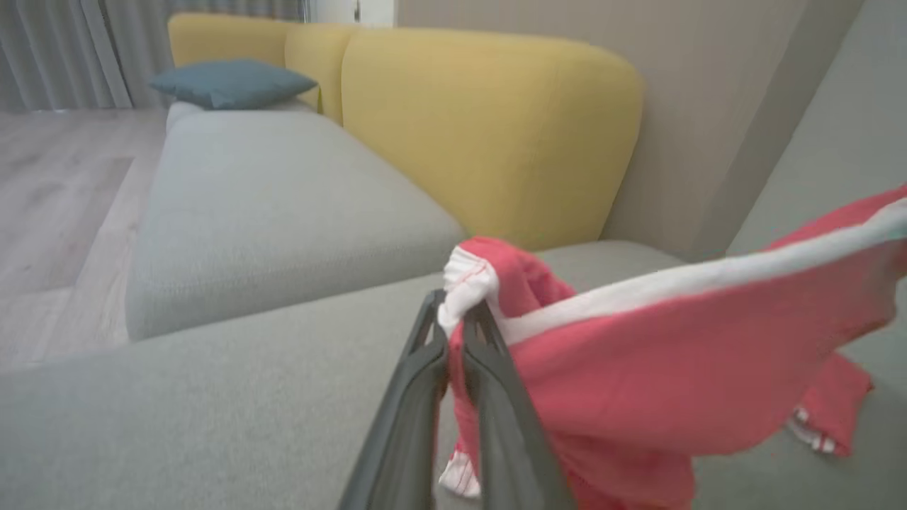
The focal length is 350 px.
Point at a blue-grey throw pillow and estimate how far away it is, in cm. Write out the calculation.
Position in the image: (244, 83)
Edge pixels: (149, 84), (317, 84)
Span in the image = 317 - 149 = 168 px
Physical span ~ 64.9 cm
Depth = focal length * physical span / span in the image = 350 * 64.9 / 168 = 135.2 cm
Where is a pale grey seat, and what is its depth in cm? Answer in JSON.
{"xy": [288, 222], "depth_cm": 57.6}
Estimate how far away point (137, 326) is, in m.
0.454
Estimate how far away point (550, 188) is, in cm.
63.3
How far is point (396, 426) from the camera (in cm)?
6.4
